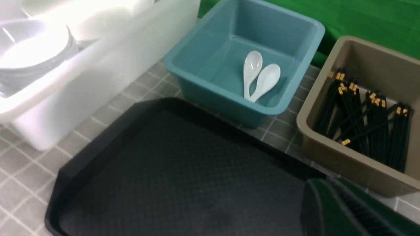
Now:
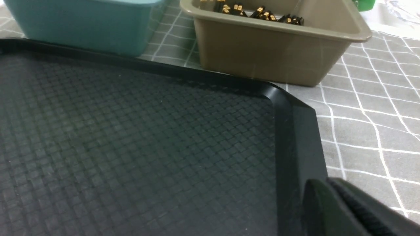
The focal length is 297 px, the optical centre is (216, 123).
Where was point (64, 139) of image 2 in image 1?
[197, 199]
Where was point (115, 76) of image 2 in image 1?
[235, 147]
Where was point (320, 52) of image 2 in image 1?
[400, 186]
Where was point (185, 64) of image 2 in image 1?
[288, 147]
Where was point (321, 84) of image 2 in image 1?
[399, 197]
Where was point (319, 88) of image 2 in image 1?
[395, 200]
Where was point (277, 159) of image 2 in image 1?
out of view
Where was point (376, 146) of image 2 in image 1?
out of view
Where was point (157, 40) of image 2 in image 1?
hidden
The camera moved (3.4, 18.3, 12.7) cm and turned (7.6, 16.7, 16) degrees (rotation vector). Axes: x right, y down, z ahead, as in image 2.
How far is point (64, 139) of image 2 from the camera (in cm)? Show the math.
Same point in image 1: (197, 199)
Lens distortion: small
With the camera's turn undone = (197, 199) rotated by (-7.6, -16.7, -16) degrees = (134, 263)
Parallax in y = 263 - 139 = 124 px
Pixels from centre = 263 - 123 = 140 px
Depth = (focal length · move down - pixels from centre · move ahead) / parallax = (297 · 18.3 - 140 · 12.7) / 124 = (5435.1 - 1778) / 124 = 3657.1 / 124 = 29.5 cm
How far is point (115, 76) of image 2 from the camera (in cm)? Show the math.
Same point in image 1: (235, 147)
Lens distortion: small
With the camera's turn undone = (235, 147) rotated by (-7.6, -16.7, -16) degrees = (160, 194)
Parallax in y = 194 - 76 = 118 px
Pixels from centre = 194 - 123 = 71 px
Depth = (focal length · move down - pixels from centre · move ahead) / parallax = (297 · 18.3 - 71 · 12.7) / 118 = (5435.1 - 901.7) / 118 = 4533.4 / 118 = 38.4 cm
